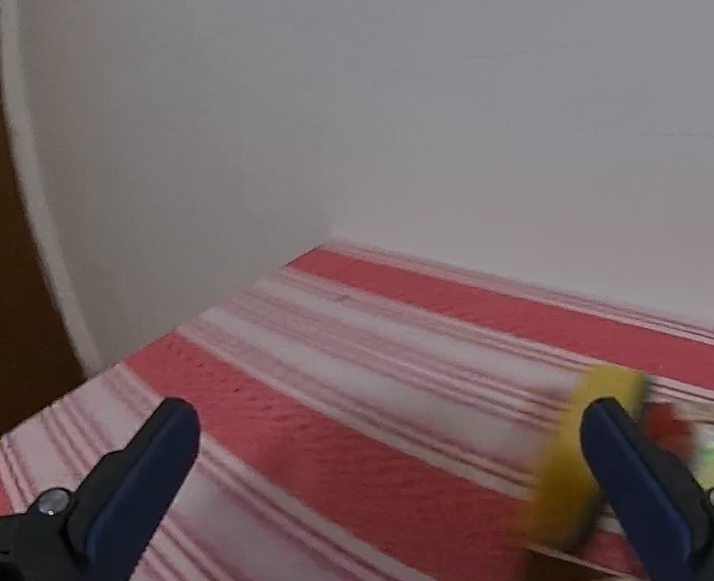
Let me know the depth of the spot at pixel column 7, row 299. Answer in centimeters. Approximately 126.0cm.
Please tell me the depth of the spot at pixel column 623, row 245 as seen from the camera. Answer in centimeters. Approximately 30.7cm.
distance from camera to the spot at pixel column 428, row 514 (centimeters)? Approximately 19.0cm.
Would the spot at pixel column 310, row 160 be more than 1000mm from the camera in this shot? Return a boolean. False
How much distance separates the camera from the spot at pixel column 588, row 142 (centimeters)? Approximately 29.2cm.
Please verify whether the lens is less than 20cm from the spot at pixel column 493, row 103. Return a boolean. False
